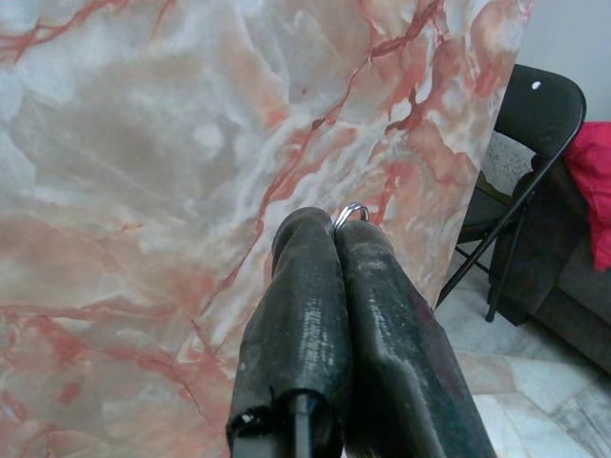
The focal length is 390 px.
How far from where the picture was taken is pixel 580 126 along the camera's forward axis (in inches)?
32.36

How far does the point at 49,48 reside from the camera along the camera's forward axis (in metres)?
0.22

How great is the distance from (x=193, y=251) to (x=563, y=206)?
2.987 feet

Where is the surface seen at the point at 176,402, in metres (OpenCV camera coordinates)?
(-0.140, 0.201, 0.431)

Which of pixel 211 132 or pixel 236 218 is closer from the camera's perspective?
pixel 211 132

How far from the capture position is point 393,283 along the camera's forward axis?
65 mm

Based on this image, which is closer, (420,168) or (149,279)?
(149,279)

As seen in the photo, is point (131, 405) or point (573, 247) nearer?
point (131, 405)

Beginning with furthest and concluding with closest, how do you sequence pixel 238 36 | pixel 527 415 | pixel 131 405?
pixel 527 415 → pixel 131 405 → pixel 238 36

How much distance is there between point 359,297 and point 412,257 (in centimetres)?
50.3

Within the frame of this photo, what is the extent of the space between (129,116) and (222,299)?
0.650ft

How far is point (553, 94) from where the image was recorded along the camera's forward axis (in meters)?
0.86

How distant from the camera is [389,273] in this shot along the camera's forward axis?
68 millimetres

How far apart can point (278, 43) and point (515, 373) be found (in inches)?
38.93

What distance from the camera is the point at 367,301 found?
0.06 metres

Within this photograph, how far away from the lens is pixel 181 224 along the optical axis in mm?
323

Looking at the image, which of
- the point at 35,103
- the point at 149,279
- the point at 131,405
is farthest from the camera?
the point at 131,405

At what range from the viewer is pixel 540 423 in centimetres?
86.8

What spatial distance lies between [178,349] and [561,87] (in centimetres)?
95.1

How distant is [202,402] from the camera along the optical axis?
45.4cm

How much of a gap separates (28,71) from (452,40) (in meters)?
0.36

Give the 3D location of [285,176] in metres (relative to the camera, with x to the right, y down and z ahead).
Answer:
(-0.015, -0.044, 0.356)

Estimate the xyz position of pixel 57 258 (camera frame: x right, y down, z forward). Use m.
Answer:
(-0.180, 0.026, 0.285)
